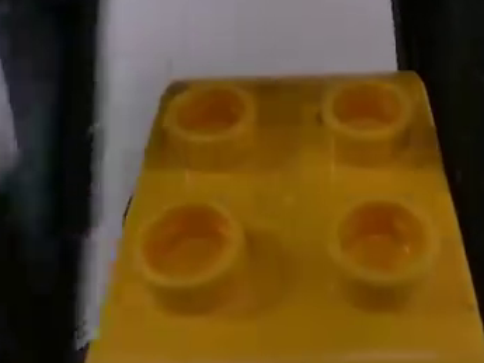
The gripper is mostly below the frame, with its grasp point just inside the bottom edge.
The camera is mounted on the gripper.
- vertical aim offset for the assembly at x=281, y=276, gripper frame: Up 0.033 meters.
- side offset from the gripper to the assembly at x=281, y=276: Left 0.003 meters.
